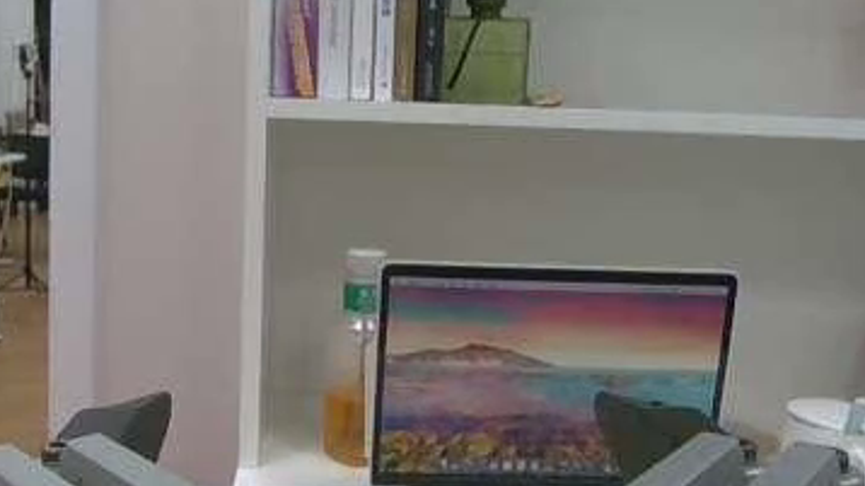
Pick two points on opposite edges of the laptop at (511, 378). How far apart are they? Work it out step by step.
True span ≈ 29.8 cm
Opposite edges: (374, 375), (722, 385)
Apparent span = sqrt((722 - 374)^2 + (385 - 375)^2) = 348 px
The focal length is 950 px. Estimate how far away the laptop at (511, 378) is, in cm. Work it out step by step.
Depth = focal length * true span / apparent span = 950 * 29.8 / 348 = 81.4 cm
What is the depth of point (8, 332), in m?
4.139
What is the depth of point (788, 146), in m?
1.103
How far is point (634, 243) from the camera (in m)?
1.113
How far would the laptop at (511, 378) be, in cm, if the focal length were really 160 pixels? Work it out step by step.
Depth = focal length * true span / apparent span = 160 * 29.8 / 348 = 13.7 cm
